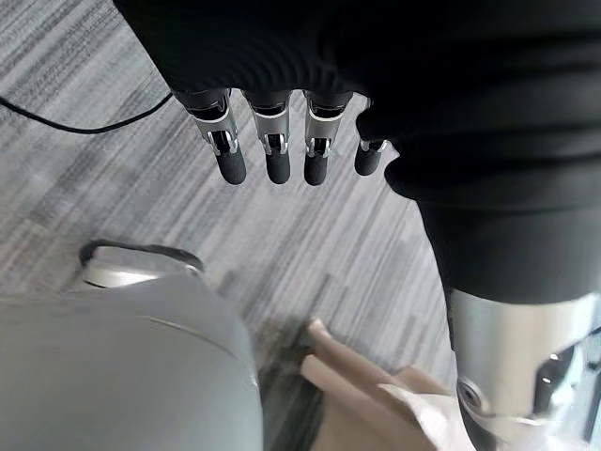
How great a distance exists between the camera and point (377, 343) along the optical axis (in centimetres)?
81.0

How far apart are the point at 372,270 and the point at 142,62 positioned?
0.75m

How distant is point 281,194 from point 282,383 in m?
0.46

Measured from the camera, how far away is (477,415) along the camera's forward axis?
0.09m

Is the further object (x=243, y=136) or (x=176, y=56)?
(x=243, y=136)

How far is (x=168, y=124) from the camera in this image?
0.62 m

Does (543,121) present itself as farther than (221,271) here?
No

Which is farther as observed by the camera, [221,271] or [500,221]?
[221,271]

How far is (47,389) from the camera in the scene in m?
0.15

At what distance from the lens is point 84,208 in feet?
1.82

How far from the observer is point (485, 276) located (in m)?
0.07

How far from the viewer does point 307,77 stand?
7.6 cm

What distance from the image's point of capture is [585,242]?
58mm

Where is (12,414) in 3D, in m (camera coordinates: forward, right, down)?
(0.133, -0.143, 0.087)

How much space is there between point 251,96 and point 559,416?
0.15 m

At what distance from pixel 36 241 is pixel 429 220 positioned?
69.9 centimetres

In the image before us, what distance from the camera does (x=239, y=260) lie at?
65.4 centimetres

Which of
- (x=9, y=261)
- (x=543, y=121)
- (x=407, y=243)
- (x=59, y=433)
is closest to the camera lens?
(x=543, y=121)

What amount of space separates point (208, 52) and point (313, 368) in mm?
613

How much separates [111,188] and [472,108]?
0.68 m

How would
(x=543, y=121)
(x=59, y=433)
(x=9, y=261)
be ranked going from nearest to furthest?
1. (x=543, y=121)
2. (x=59, y=433)
3. (x=9, y=261)

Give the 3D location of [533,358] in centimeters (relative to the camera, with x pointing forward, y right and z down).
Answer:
(7.2, 5.7, 3.1)

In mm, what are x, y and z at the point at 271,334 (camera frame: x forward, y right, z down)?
(676, -87, 240)
